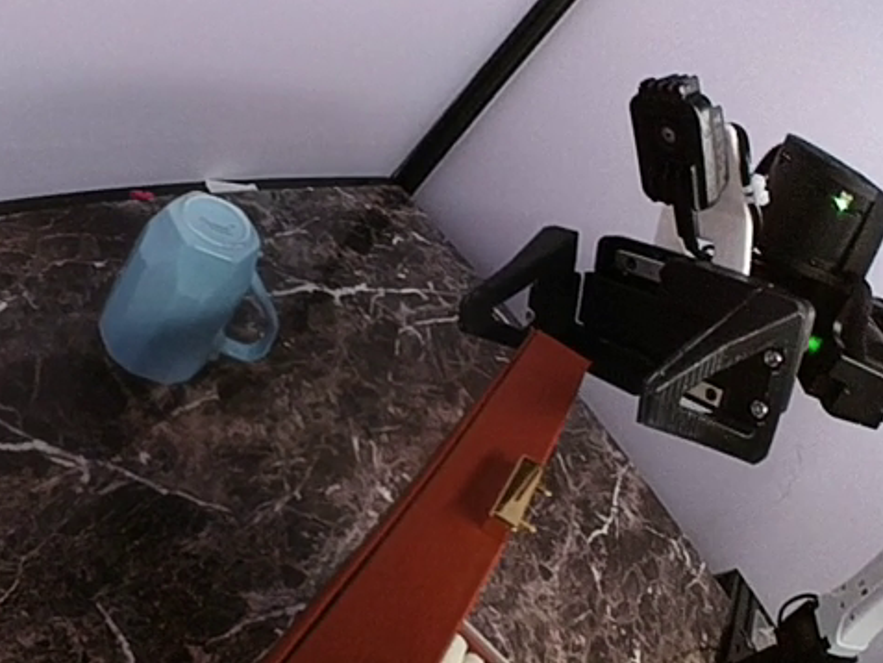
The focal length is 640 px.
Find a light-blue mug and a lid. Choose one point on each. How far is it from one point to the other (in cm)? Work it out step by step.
Light-blue mug: at (189, 273), depth ≈ 35.2 cm
Lid: at (213, 225), depth ≈ 36.3 cm
Gap in the image plane ≈ 3.3 cm
Depth gap = 36.3 - 35.2 = 1.1 cm
Distance = sqrt(gap in the image plane^2 + depth gap^2) = sqrt(3.3^2 + 1.1^2) = 3.5 cm
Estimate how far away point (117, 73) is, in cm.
41.8
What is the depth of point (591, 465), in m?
0.669
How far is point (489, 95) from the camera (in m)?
0.778
